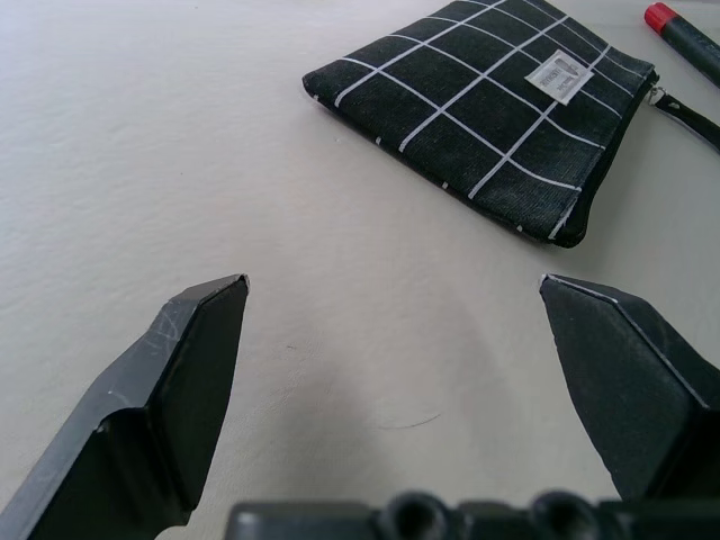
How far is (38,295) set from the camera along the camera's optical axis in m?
0.123

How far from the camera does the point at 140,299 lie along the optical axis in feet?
0.427

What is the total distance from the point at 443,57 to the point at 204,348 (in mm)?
199

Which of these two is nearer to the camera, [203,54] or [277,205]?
[277,205]

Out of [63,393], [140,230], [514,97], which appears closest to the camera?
[63,393]

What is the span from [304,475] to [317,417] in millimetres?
15

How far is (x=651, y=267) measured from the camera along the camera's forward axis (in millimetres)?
199

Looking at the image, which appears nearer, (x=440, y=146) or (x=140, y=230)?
(x=140, y=230)

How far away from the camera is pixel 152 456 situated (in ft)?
0.206

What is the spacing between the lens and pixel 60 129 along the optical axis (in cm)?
15.9

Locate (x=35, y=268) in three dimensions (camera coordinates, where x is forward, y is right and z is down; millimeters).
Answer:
(128, -94, -1)

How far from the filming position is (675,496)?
2.50 inches

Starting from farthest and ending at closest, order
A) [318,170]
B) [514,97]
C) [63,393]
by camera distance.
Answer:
1. [514,97]
2. [318,170]
3. [63,393]

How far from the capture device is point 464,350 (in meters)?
0.149

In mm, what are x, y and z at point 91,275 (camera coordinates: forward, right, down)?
(131, -80, 1)

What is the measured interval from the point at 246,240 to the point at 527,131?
0.449 ft

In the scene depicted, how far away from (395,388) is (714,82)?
36.2 centimetres

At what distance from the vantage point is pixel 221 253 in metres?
0.146

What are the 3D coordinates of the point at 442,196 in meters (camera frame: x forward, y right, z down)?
(0.189, 0.035, -0.032)

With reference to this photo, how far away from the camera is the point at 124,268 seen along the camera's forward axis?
0.442 ft

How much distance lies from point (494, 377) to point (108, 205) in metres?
0.140

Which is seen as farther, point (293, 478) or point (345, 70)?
point (345, 70)

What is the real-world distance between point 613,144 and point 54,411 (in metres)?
0.241
